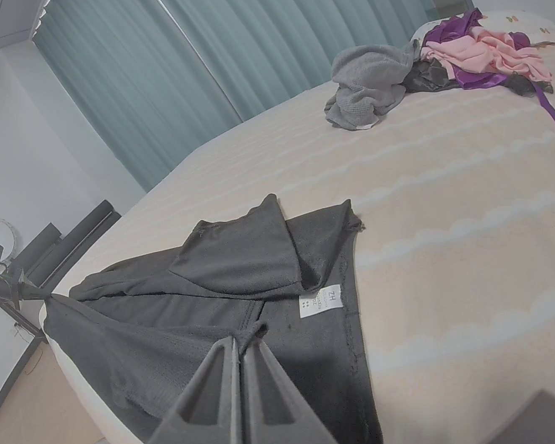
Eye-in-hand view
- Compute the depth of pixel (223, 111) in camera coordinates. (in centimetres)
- Pixel (223, 111) sits about 161.5 centimetres away.
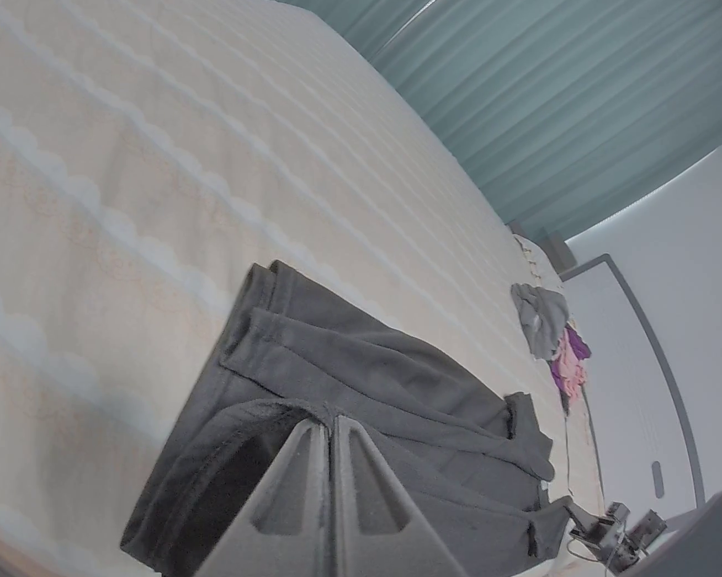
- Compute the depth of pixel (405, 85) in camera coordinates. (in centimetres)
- Pixel (405, 85) sits about 130.5 centimetres away.
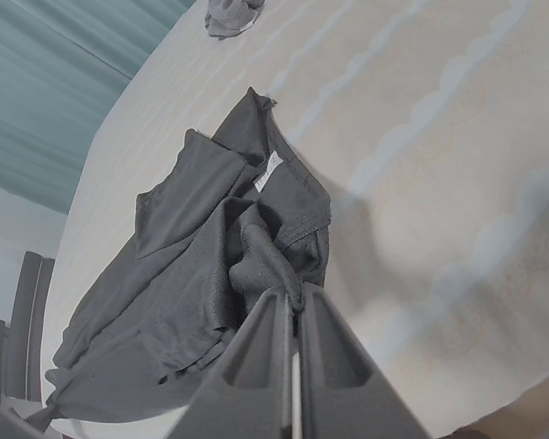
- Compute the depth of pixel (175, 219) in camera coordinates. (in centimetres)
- Pixel (175, 219) sits about 24.6 centimetres away.
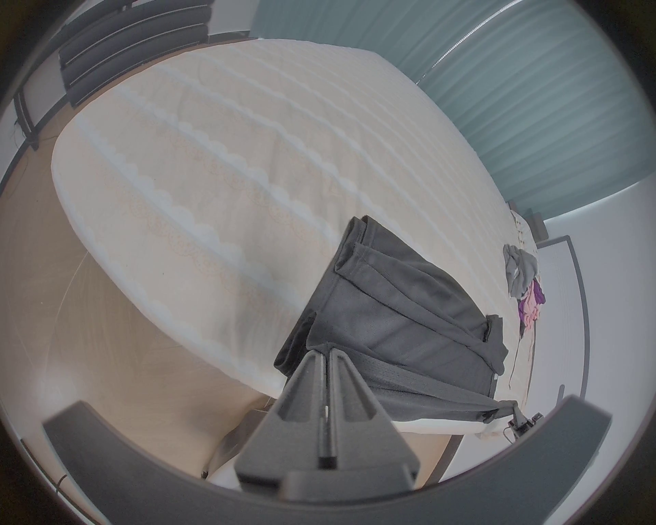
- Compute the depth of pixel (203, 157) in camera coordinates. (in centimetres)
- Pixel (203, 157) sits about 14.1 centimetres away.
